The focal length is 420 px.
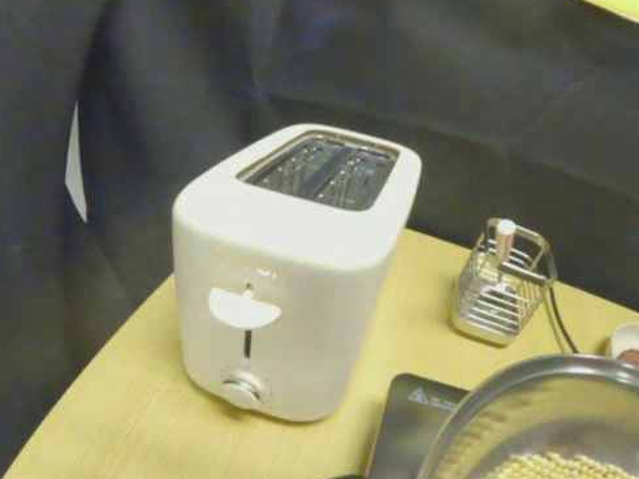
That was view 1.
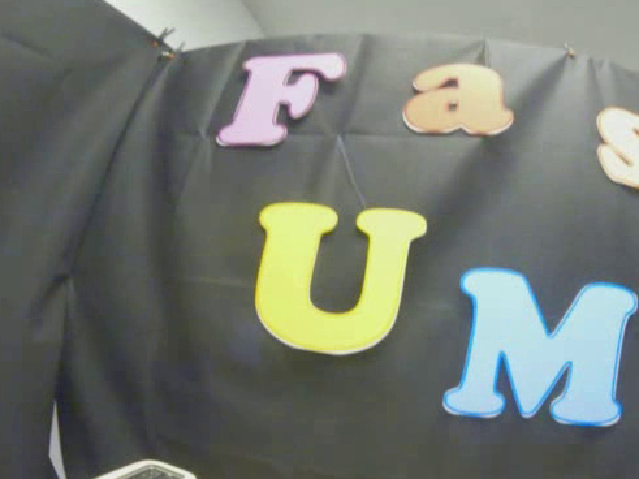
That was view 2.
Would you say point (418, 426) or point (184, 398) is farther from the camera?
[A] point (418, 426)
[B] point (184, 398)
[B]
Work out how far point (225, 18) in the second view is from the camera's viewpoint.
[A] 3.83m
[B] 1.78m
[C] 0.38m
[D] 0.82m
[B]
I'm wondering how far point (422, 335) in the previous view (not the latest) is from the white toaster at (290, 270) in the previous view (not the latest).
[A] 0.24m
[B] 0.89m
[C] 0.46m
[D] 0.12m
[A]
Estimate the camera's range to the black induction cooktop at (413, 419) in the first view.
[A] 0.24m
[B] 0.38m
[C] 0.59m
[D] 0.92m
[A]
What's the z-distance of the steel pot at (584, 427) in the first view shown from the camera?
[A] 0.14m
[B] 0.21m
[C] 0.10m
[B]
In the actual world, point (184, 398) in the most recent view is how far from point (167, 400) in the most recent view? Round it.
0.05m.
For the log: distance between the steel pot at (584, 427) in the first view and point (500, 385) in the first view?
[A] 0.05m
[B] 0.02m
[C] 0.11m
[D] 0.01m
[C]
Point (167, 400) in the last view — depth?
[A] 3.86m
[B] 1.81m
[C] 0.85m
[C]
